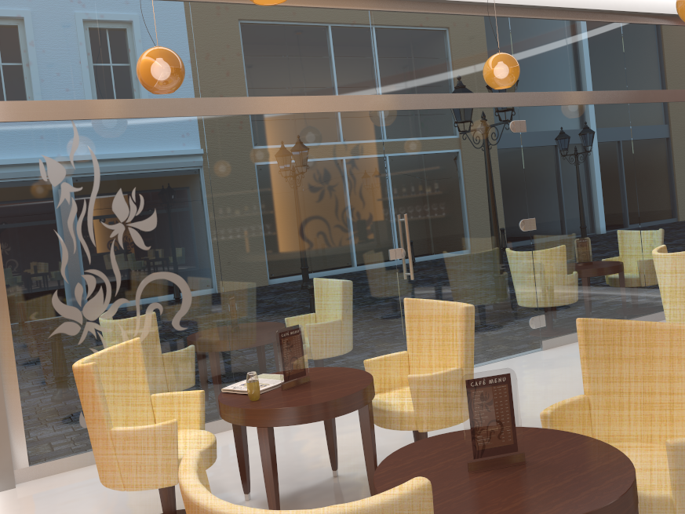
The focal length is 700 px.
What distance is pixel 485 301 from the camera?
680cm

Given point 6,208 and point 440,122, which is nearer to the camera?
point 6,208

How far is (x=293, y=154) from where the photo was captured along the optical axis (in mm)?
5837

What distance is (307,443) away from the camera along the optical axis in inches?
198

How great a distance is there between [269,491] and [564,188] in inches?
196

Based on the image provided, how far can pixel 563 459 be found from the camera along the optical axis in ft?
7.94

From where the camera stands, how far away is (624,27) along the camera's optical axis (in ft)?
25.3

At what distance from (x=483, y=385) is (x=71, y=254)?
11.9 feet

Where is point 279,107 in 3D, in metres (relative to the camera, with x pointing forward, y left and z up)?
(5.77, 0.52, 1.24)

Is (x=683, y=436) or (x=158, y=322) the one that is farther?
(x=158, y=322)

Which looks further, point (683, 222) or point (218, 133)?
point (683, 222)

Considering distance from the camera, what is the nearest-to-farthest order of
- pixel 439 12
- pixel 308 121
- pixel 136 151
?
pixel 136 151, pixel 308 121, pixel 439 12

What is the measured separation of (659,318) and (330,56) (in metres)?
4.88

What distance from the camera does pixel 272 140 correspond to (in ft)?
18.9

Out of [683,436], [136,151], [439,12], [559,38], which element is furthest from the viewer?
[559,38]

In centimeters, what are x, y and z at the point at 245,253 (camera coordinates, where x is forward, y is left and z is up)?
(565, 78, 3)

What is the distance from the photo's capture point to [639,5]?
7710mm

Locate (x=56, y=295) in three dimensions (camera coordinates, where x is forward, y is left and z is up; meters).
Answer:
(4.98, 2.04, -0.27)

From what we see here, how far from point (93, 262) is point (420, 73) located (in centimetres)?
337

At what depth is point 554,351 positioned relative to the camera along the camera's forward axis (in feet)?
23.2

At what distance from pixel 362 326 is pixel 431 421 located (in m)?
2.30

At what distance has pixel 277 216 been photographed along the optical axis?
227 inches

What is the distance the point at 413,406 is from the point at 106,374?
173 centimetres
